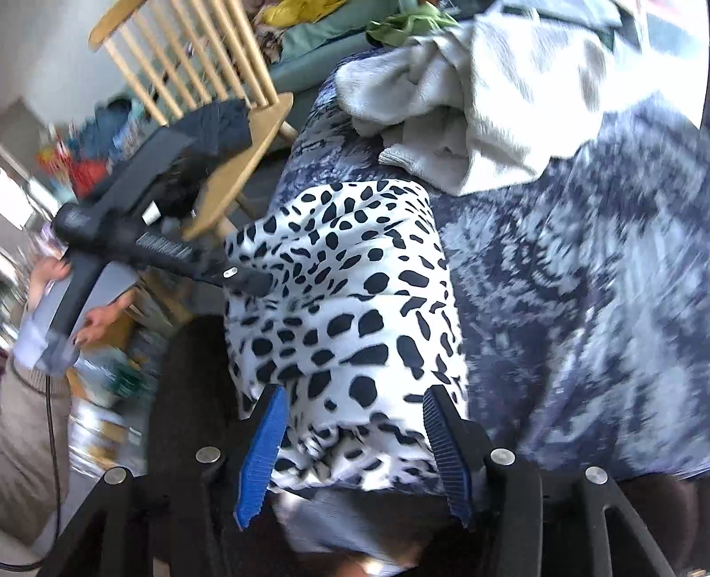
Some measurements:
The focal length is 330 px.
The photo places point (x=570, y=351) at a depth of 19.5 cm.
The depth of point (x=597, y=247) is 21.8 cm.
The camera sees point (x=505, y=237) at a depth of 26.0 cm.
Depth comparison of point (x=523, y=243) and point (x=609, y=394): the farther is point (x=523, y=243).
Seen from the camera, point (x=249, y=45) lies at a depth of 41.7 cm.
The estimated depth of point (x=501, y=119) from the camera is 22.9 cm.
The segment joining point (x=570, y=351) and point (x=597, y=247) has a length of 9.7 cm.
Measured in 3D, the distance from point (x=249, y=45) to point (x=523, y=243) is 55.6 cm.
